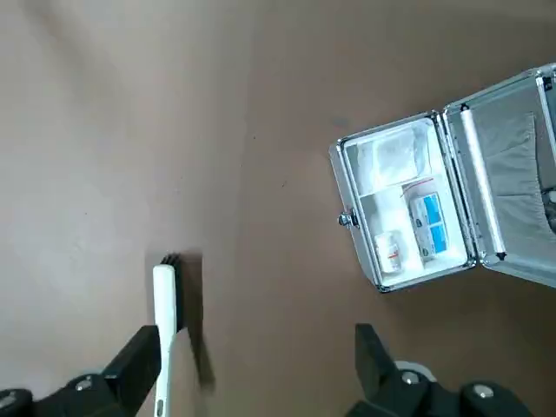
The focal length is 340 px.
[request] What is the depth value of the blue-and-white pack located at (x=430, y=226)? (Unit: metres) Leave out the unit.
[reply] 0.529
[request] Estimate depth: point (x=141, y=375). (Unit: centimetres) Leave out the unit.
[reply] 12.2
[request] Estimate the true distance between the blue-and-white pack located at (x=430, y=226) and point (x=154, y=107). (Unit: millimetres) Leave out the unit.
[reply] 523
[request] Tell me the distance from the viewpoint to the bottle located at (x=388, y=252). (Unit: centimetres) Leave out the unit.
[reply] 51.9
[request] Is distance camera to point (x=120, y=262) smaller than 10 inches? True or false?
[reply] False
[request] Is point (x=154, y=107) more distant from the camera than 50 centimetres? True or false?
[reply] True
